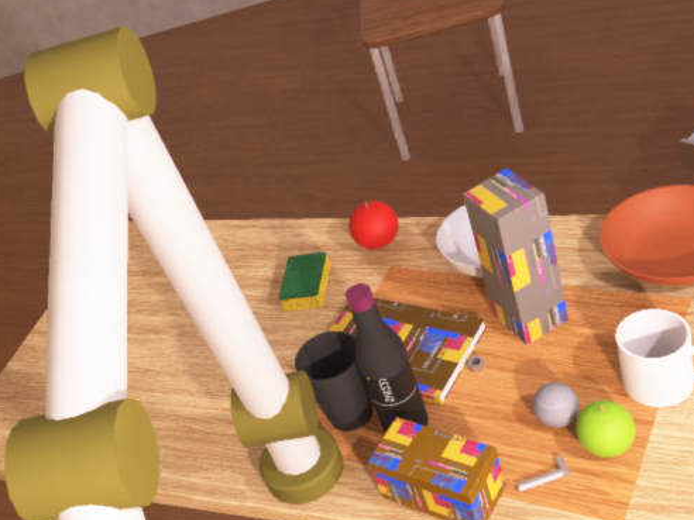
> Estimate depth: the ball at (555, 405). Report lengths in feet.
Estimated at 3.8 feet.
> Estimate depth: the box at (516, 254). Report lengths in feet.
Estimated at 4.0 feet.
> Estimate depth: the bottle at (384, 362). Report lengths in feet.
Estimated at 3.8 feet.
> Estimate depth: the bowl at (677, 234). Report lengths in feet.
Estimated at 4.5 feet.
